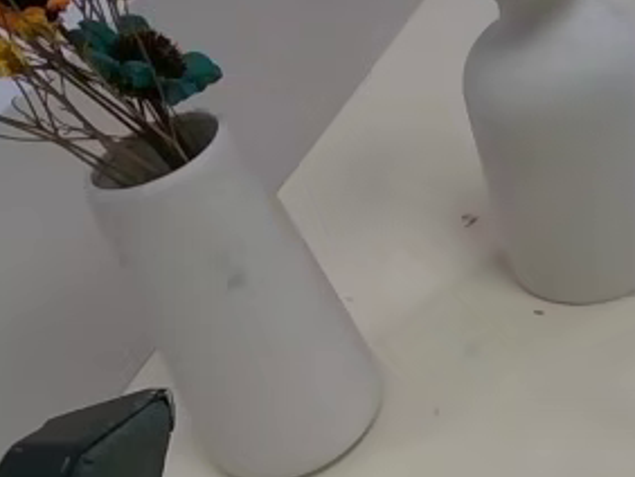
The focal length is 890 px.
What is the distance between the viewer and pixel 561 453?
317 mm

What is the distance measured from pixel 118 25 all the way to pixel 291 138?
1.053 ft

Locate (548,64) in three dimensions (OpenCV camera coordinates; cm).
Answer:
(8.3, -6.2, 32.1)

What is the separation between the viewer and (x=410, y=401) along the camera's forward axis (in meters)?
0.367

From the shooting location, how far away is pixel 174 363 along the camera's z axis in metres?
0.327

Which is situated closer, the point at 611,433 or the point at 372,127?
the point at 611,433

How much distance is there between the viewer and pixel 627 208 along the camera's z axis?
0.351 metres

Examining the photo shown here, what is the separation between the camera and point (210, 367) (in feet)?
1.049

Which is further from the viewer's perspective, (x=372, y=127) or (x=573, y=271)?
(x=372, y=127)

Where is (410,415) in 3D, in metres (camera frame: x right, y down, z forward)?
(0.039, 0.074, 0.360)

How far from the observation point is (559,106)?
325 mm

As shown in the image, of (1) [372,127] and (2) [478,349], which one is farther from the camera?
(1) [372,127]

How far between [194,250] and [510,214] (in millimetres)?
142

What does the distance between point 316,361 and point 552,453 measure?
96mm

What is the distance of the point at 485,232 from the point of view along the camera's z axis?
44.2 cm

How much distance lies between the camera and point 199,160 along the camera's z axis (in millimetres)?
290

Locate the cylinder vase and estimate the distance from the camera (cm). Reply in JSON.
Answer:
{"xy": [242, 336], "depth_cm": 31.5}

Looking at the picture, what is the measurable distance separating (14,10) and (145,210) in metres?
0.071
